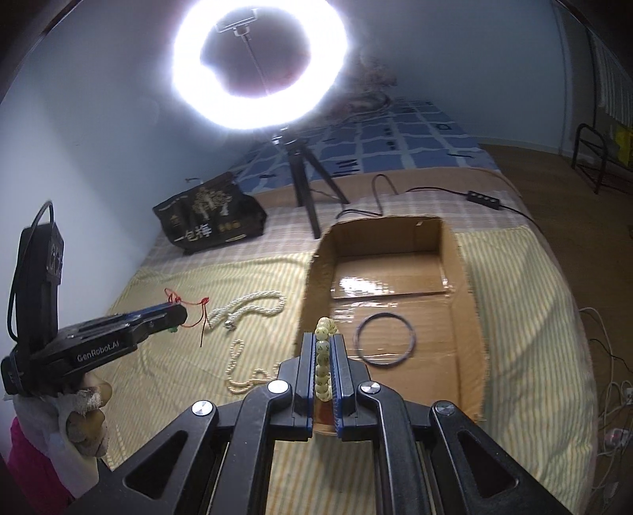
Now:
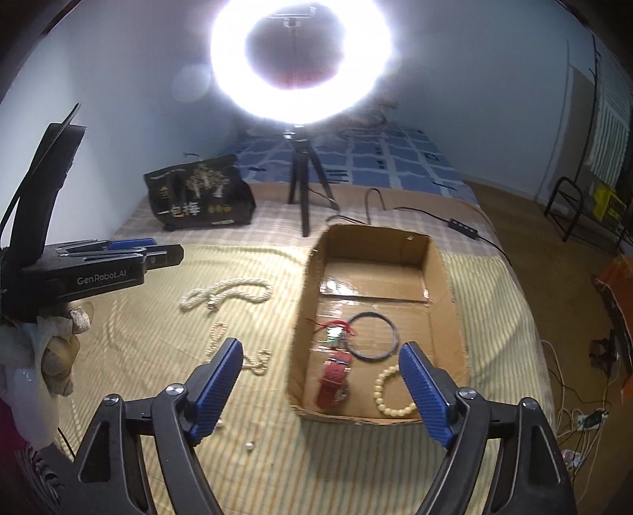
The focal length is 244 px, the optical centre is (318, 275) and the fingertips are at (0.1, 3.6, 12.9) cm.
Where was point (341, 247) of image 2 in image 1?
[349, 245]
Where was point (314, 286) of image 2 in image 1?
[321, 293]
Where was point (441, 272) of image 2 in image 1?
[456, 257]
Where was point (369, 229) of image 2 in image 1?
[374, 222]
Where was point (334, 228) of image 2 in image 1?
[336, 228]
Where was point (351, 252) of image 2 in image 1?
[361, 249]
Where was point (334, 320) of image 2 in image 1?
[346, 326]
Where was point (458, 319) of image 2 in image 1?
[476, 310]
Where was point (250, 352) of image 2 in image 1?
[266, 367]
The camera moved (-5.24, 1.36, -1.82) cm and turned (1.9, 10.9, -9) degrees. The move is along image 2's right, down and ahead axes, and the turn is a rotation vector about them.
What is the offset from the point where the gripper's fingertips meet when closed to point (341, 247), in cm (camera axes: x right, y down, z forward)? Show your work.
In image 1: (349, 245)
Lens distortion: small
With the camera's turn undone = (349, 245) rotated by (-1.9, -10.9, 9) degrees = (306, 255)
Shift in x = 306 - 341 = -35 px
Pixels from centre = 306 - 318 = -12 px
Depth = (focal length * move right - pixels from centre * move ahead) / shift = (244 * (-5.24) - (-12) * (-1.82)) / (-35) = (-1278.56 - 21.84) / (-35) = -1300.4 / (-35) = 37.2 cm
Right of the camera = (x - centre x) * depth / focal length = (341 - 318) * 37.2 / 244 = 3.5 cm
Down from the camera = (y - centre y) * depth / focal length = (247 - 275) * 37.2 / 244 = -4.3 cm
From the fingertips = (right, down, depth) - fingertips = (3.5, -4.3, 37.2) - (0.1, 3.6, 12.9) = (3.4, -7.9, 24.3) cm
Between the fingers? no
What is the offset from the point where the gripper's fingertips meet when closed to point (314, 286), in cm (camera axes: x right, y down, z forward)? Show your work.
In image 1: (321, 293)
Lens distortion: small
With the camera's turn undone = (321, 293) rotated by (-1.9, -10.9, 9) degrees = (271, 298)
Shift in x = 271 - 314 = -43 px
Pixels from centre = 271 - 318 = -47 px
Depth = (focal length * move right - pixels from centre * move ahead) / shift = (244 * (-5.24) - (-47) * (-1.82)) / (-43) = (-1278.56 - 85.54) / (-43) = -1364.1 / (-43) = 31.7 cm
Right of the camera = (x - centre x) * depth / focal length = (314 - 318) * 31.7 / 244 = -0.5 cm
Down from the camera = (y - centre y) * depth / focal length = (286 - 275) * 31.7 / 244 = 1.4 cm
From the fingertips = (right, down, depth) - fingertips = (-0.5, 1.4, 31.7) - (0.1, 3.6, 12.9) = (-0.6, -2.2, 18.8) cm
Between the fingers? no
